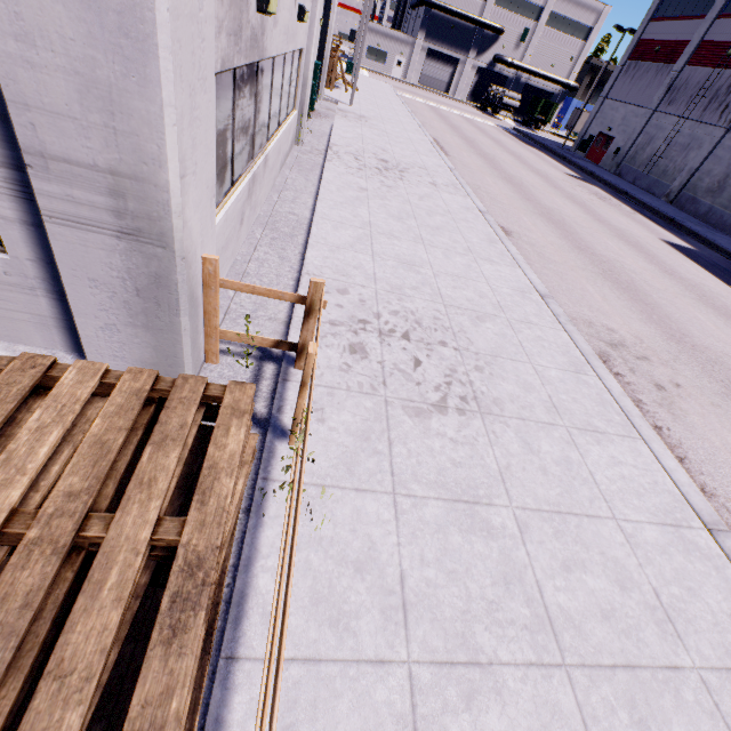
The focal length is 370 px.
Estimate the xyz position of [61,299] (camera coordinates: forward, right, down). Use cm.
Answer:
(335, -279, -60)

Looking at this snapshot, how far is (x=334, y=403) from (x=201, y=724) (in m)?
2.63

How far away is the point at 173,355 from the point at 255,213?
4.45 metres

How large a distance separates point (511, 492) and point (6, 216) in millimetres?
5080

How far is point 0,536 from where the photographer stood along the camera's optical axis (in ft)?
5.17

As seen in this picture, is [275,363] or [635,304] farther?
[635,304]

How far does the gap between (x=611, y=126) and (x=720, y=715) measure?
45.7 meters

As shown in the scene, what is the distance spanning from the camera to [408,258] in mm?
7496

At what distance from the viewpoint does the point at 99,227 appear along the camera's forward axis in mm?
2713

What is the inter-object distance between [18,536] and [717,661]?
505cm

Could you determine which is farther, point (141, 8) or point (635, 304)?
point (635, 304)

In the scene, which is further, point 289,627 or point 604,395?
point 604,395

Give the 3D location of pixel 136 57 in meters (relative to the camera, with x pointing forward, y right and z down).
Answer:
(2.08, -1.30, -1.75)

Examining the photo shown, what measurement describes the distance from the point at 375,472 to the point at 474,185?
15.4 meters

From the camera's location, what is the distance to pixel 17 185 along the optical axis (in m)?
2.70

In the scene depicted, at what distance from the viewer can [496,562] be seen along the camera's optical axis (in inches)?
127

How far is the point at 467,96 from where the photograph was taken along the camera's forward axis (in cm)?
5722

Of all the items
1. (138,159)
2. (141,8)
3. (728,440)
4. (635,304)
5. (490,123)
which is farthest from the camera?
(490,123)

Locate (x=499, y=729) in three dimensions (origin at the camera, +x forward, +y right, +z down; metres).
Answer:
(2.39, 0.88, 2.38)

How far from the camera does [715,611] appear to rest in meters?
3.43

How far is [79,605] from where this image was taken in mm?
1413

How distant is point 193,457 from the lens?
2438mm

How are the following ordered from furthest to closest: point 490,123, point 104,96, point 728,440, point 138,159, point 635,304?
point 490,123 → point 635,304 → point 728,440 → point 138,159 → point 104,96
